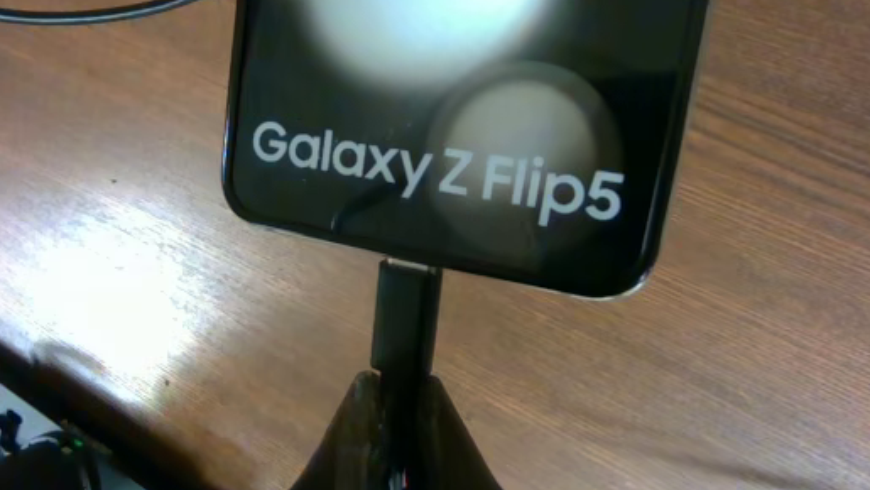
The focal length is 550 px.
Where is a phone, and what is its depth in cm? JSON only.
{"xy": [470, 29], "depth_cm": 7.7}
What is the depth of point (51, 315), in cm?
41.4
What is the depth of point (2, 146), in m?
0.434
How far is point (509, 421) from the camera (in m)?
0.311
